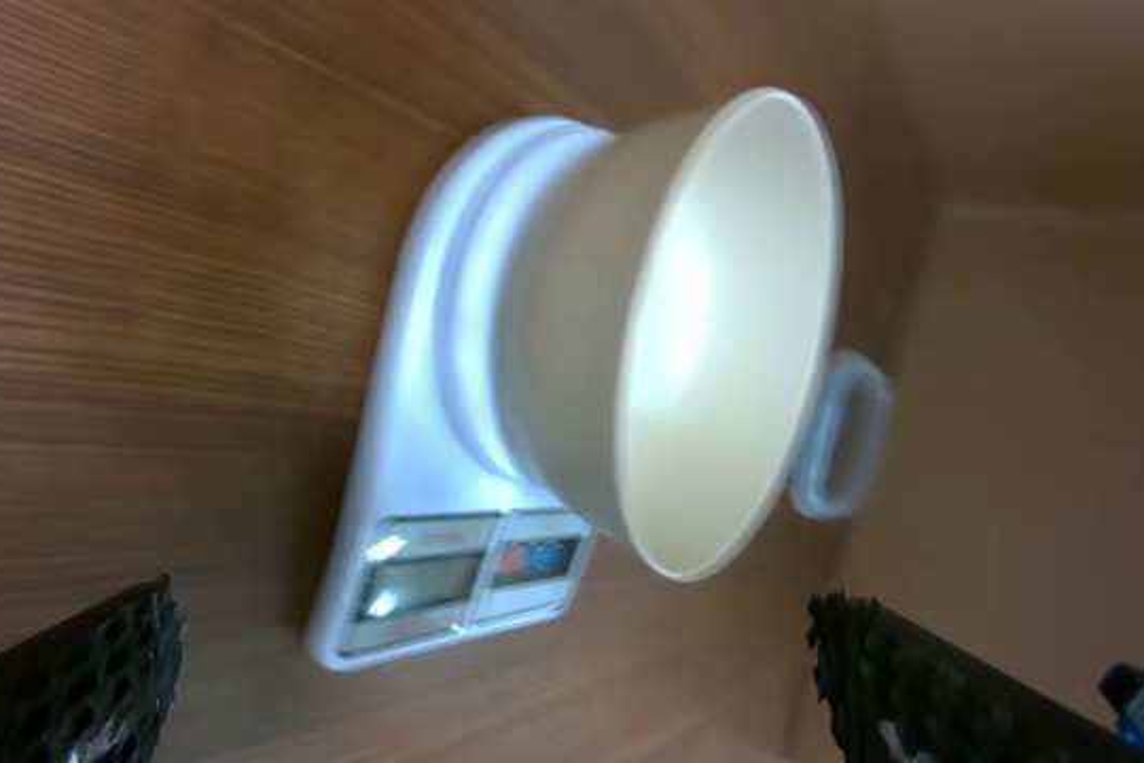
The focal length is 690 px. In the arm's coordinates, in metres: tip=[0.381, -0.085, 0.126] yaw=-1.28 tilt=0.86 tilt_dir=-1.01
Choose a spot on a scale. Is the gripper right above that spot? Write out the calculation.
Scale: pixel (462, 547)
Spot straight below the gripper: (122, 416)
Gap right in the image ≈ 0.111 m
Gap up in the image ≈ -0.075 m
Image right, in the arm's axes = (cos(yaw), sin(yaw)) = (cos(-1.28), sin(-1.28)) = (0.287, -0.958)
Image up, in the arm's axes = (-sin(yaw), cos(yaw)) = (0.958, 0.287)
Move = gap right * image right + gap up * image up = 0.111 * (0.287, -0.958) + (-0.075) * (0.958, 0.287) = (-0.040, -0.128) m
Goal = tip + move = (0.381, -0.085) + (-0.040, -0.128) = (0.341, -0.213) m
Length of the move = sqrt((-0.040)^2 + (-0.128)^2) = 0.134 m
Lined up (within 0.02 m)? 0.134 >= 0.02, so no
